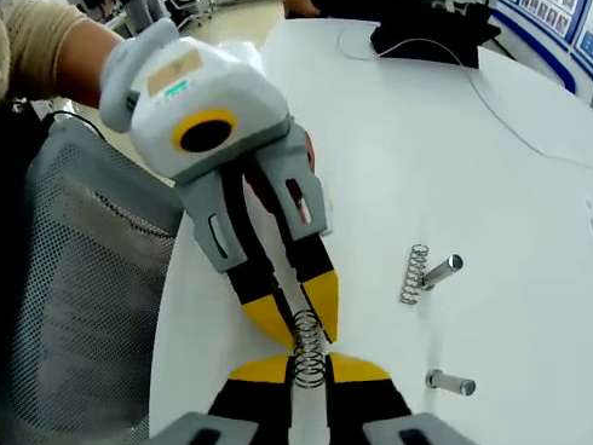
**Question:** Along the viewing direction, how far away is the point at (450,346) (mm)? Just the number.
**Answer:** 169

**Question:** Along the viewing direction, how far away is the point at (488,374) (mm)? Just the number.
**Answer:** 150

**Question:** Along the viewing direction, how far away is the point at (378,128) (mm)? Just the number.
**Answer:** 280

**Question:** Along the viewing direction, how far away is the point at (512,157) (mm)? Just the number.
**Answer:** 249

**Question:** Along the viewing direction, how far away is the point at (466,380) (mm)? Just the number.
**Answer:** 113

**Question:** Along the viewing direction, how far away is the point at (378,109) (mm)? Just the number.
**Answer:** 297

